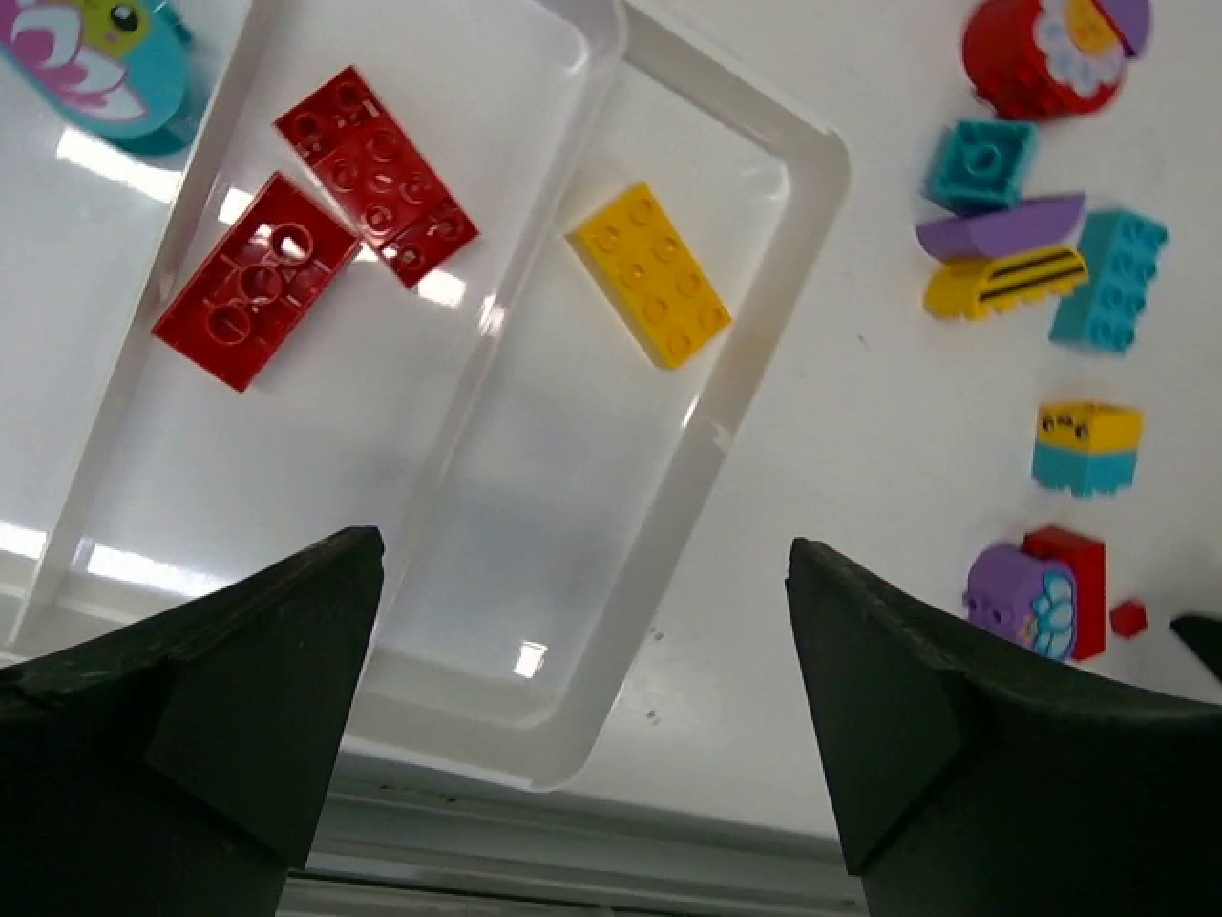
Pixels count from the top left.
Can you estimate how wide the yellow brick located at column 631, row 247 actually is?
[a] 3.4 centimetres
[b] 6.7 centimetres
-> a
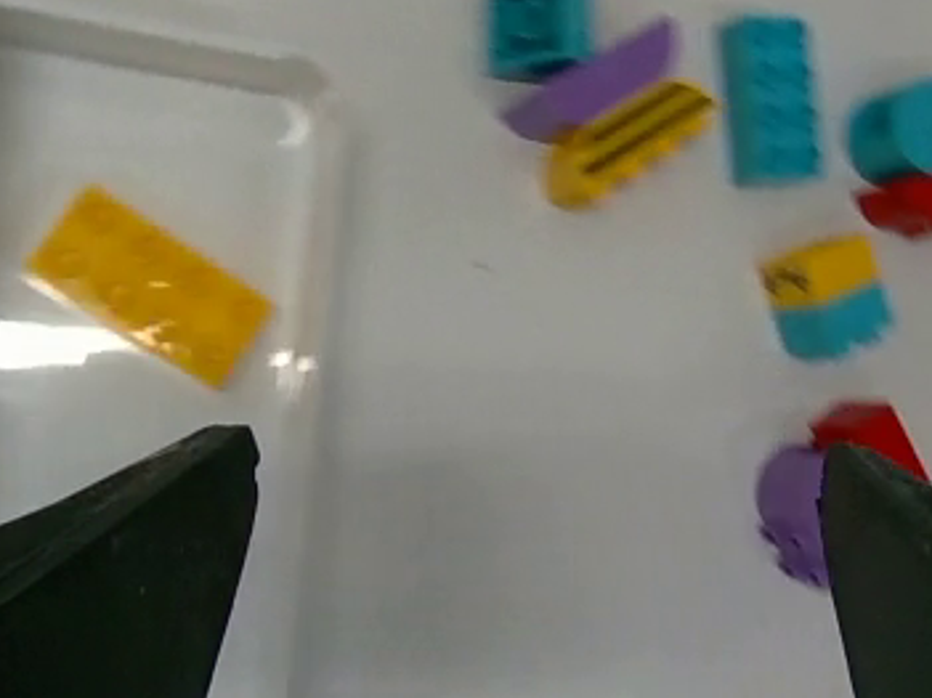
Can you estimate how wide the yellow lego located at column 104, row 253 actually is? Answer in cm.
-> 3.1 centimetres.
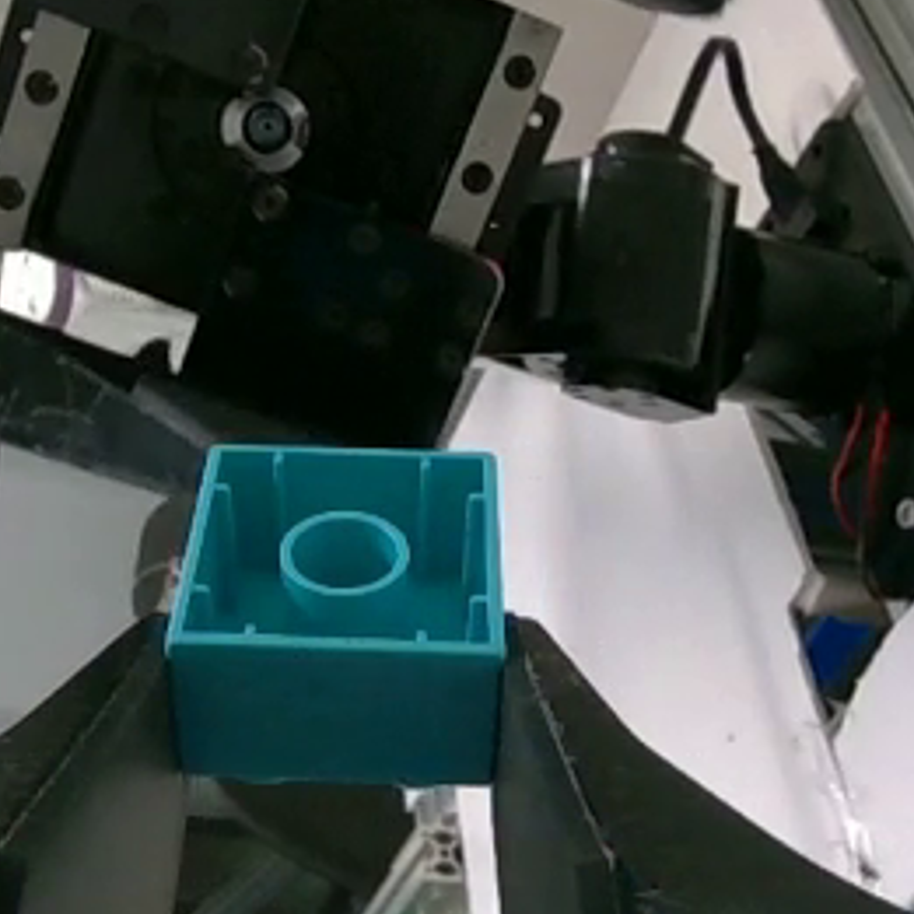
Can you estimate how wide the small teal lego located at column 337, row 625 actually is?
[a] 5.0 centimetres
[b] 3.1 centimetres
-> b
